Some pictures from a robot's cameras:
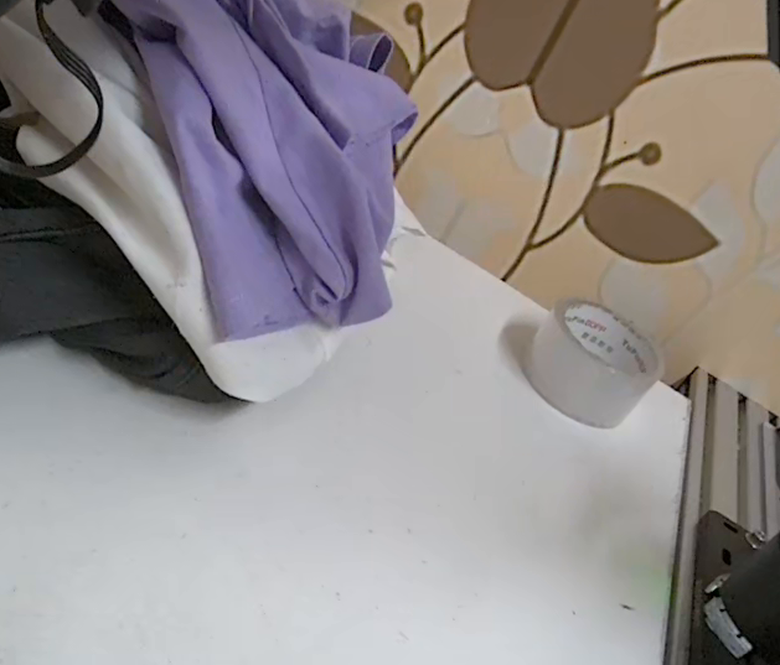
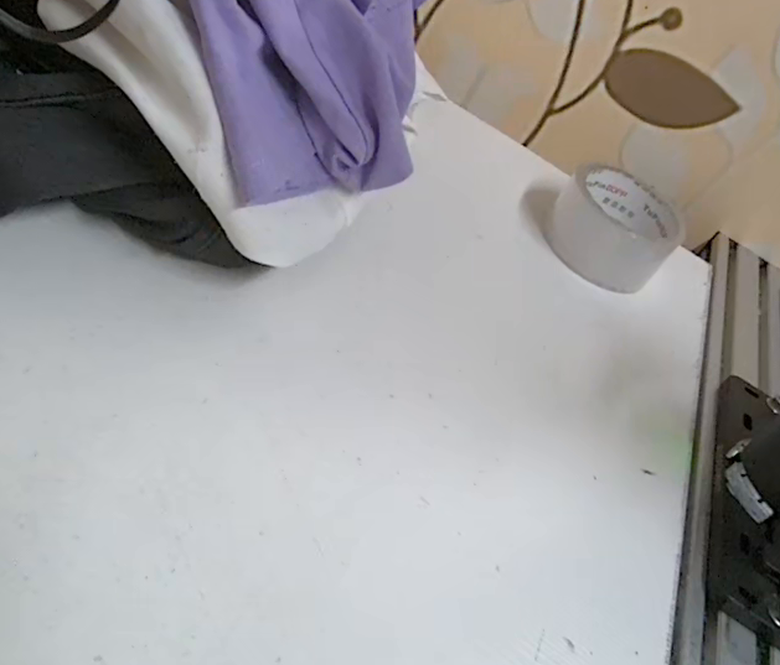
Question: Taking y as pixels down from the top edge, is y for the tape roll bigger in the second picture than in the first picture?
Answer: no

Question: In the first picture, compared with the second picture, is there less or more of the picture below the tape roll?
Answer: less

